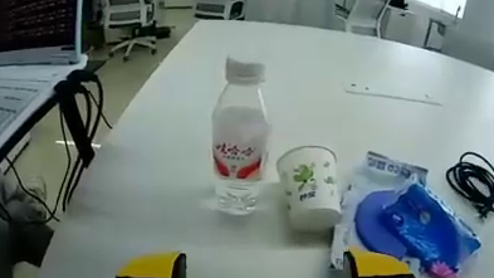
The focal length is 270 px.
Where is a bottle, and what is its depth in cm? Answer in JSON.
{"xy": [239, 115], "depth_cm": 21.4}
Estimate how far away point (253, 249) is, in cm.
25.5
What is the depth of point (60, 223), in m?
0.236
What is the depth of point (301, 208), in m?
0.252
